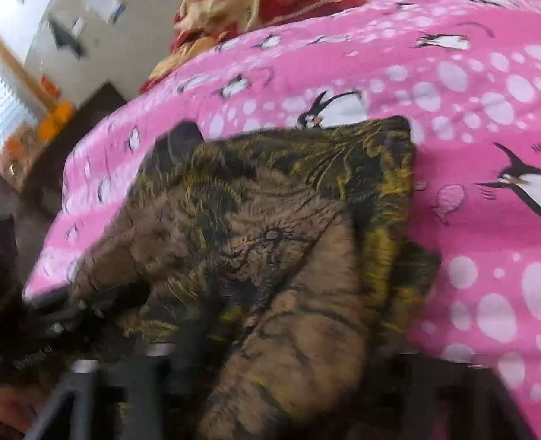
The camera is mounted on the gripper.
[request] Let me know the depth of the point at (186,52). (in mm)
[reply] 468 mm.
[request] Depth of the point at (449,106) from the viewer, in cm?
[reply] 11.5 cm.
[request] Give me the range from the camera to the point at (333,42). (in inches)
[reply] 7.5 in.
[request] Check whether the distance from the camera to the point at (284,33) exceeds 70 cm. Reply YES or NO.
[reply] NO.
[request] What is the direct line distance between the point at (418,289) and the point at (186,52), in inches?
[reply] 23.3 in.
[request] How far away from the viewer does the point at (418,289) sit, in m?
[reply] 0.082 m.
